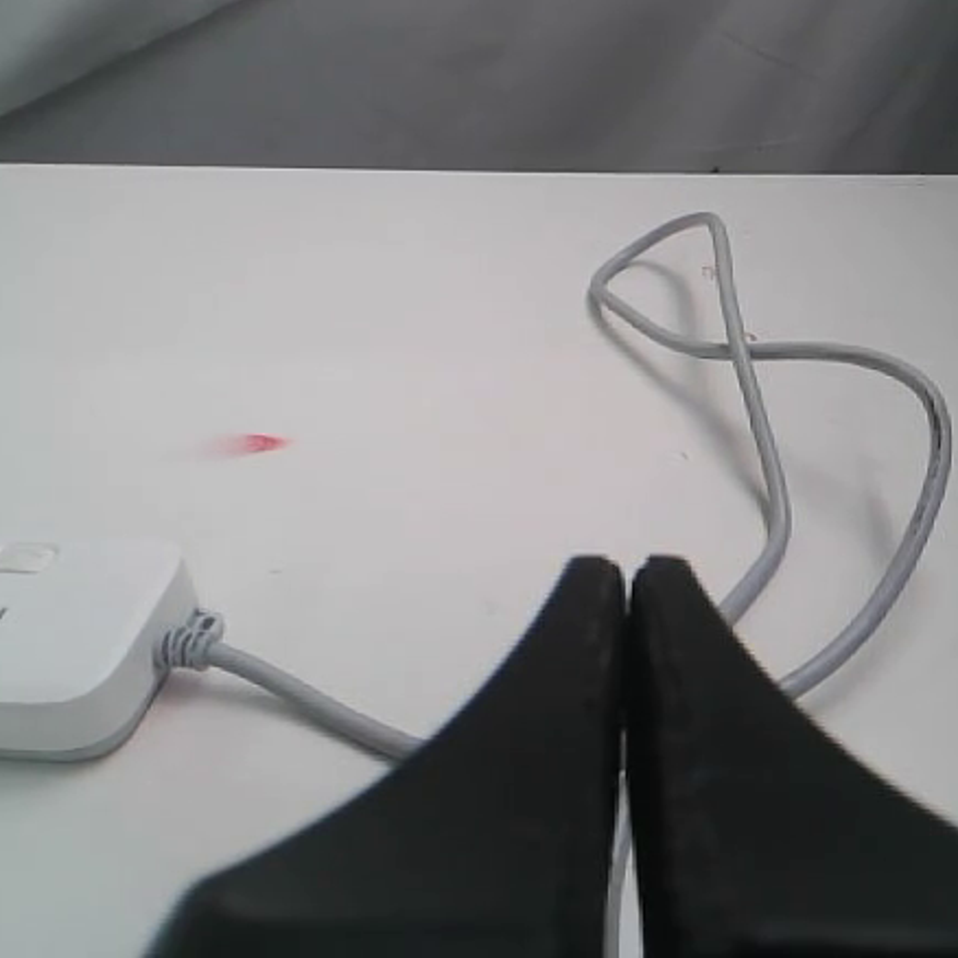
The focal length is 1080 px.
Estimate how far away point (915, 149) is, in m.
0.954
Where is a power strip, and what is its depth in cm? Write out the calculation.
Position in the image: (38, 635)
Edges: (47, 757), (57, 540)
Size in pixels = sqrt((57 - 47)^2 + (757 - 540)^2) = 217 px
True size: about 6.9 cm
Distance = focal length * true size / size in pixels = 1080 * 6.9 / 217 = 34.3 cm
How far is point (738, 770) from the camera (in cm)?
7.3
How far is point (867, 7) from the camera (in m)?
0.889
